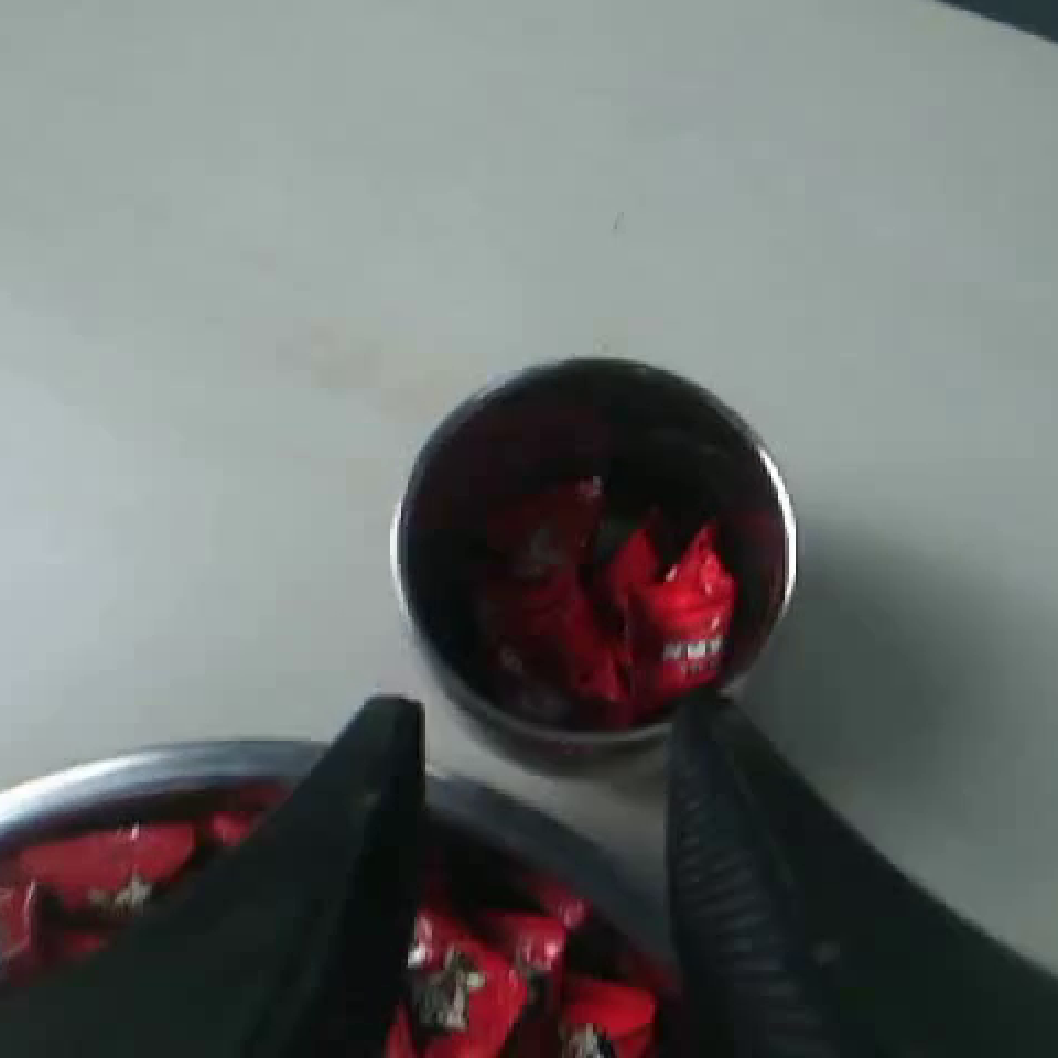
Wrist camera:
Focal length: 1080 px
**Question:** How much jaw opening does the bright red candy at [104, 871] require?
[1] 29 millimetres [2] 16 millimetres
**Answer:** 2

